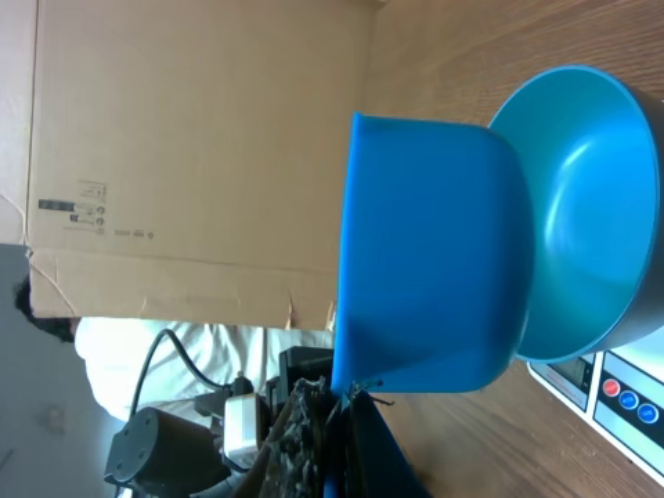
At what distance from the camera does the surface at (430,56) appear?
69 centimeters
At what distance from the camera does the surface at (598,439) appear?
32 centimeters
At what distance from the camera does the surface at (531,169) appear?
32 centimeters
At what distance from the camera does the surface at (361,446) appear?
7 centimeters
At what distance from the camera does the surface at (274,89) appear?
96 centimeters
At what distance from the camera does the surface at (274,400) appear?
38 centimeters
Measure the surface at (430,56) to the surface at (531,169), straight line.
44 centimeters
